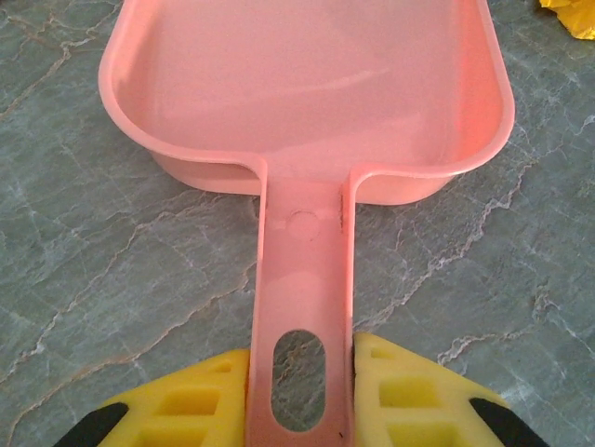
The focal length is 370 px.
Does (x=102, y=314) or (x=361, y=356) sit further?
(x=102, y=314)

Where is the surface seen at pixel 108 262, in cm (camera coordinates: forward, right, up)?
(12.7, -6.4, -1.3)

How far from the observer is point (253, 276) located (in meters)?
0.128

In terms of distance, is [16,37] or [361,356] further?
[16,37]

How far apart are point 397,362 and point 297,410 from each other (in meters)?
0.053

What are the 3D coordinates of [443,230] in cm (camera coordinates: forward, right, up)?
(13.7, 5.7, -0.2)

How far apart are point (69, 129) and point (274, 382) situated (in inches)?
4.82

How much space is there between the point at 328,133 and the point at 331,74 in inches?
1.13

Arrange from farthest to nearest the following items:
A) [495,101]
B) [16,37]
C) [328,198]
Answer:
[16,37] > [495,101] > [328,198]

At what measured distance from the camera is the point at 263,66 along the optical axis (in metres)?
0.154

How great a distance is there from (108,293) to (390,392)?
0.097m

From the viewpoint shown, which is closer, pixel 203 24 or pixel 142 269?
pixel 142 269

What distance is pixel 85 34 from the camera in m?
0.157

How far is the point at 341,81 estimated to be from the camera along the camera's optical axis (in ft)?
0.502

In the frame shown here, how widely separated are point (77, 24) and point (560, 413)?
0.784 feet

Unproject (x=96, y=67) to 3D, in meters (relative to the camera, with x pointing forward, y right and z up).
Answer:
(0.152, -0.083, 0.066)

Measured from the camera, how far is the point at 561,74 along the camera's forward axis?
16.5 centimetres

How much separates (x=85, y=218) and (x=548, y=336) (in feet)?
0.556

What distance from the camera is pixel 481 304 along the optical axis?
129mm

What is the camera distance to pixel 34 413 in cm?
11.1

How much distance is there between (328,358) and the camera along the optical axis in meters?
0.088

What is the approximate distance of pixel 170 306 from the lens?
0.404 ft

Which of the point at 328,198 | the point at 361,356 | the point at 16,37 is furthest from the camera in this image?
the point at 16,37
